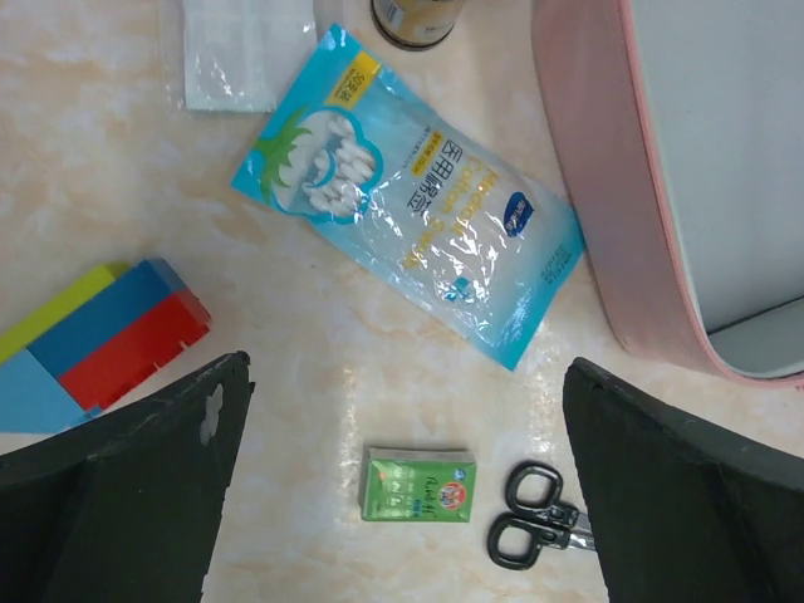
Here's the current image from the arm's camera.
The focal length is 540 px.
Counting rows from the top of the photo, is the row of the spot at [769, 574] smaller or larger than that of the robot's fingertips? The row number is larger for the spot at [769, 574].
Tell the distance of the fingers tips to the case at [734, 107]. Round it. Distance from the claw tips to the case at [734, 107] is estimated at 0.28 m.
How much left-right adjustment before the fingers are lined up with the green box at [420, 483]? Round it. The lateral offset of the green box at [420, 483] from the gripper fingertips is 0.01 m to the right.
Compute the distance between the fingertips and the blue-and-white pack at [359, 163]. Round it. The gap between the jaw tips and the blue-and-white pack at [359, 163] is about 0.15 m.
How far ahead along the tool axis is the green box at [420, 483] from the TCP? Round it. The axial distance from the jaws to the green box at [420, 483] is 0.03 m.
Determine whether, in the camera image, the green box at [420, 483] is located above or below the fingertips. In the camera image, the green box at [420, 483] is below the fingertips.
